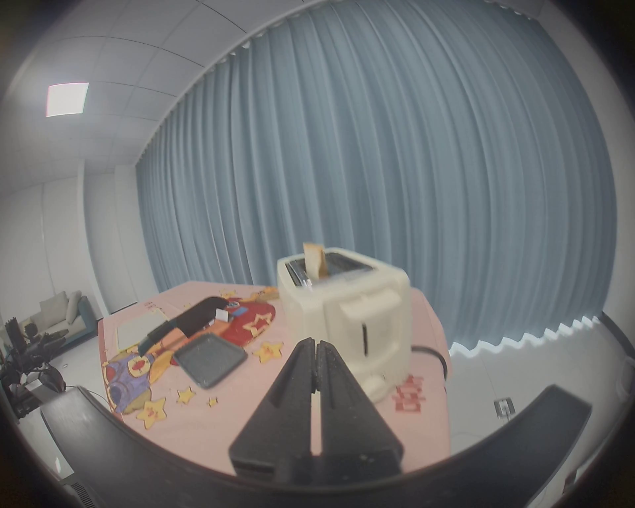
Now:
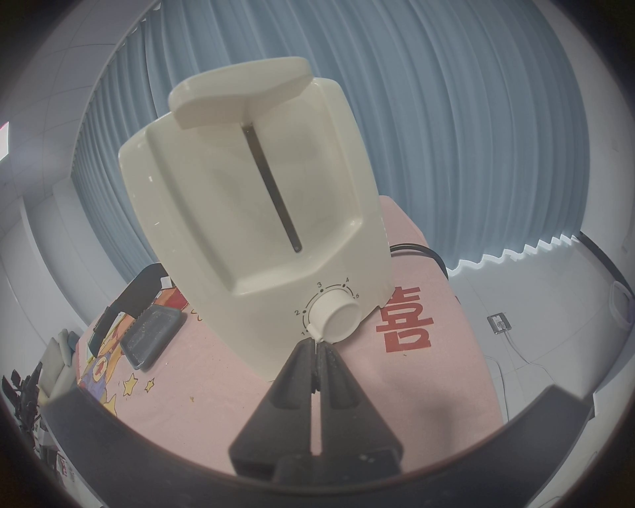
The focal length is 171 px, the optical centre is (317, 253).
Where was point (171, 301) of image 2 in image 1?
[227, 335]
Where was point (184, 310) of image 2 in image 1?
[244, 348]
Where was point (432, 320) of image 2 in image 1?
[425, 399]
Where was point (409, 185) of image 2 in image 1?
[441, 267]
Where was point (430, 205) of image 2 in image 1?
[458, 288]
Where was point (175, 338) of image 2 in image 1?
[237, 370]
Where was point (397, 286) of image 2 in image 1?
[410, 374]
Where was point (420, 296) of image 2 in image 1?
[422, 383]
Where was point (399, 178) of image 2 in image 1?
[433, 260]
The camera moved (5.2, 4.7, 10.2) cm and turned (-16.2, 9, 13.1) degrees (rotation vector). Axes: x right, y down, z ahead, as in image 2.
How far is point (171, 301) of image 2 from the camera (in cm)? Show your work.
In image 1: (227, 335)
Lens distortion: too large to triangulate
Depth by eye: about 26.2 cm
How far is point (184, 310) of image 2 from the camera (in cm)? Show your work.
In image 1: (244, 348)
Lens distortion: too large to triangulate
Depth by eye: about 22.3 cm
